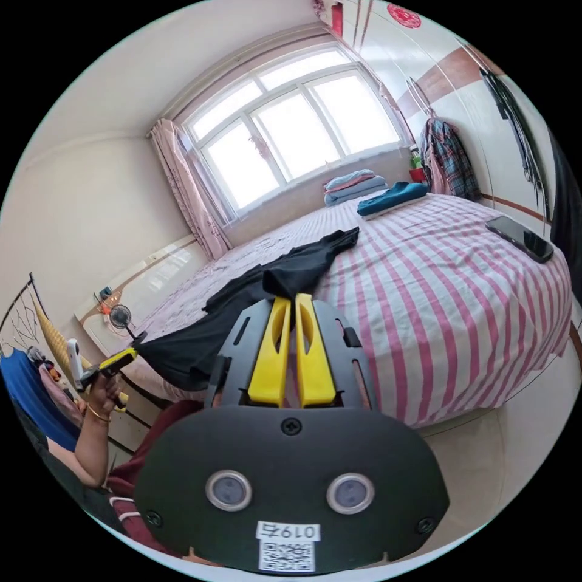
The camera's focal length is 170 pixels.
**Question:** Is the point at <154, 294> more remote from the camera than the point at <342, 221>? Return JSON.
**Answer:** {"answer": true}

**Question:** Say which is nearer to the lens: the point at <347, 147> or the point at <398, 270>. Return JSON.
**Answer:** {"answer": "point at <398, 270>"}

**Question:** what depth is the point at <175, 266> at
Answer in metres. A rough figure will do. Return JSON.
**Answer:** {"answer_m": 2.2}

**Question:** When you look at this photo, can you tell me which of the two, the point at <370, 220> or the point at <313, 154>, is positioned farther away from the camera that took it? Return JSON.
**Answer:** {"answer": "point at <313, 154>"}

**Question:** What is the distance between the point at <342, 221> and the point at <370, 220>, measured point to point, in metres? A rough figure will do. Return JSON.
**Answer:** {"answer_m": 0.3}

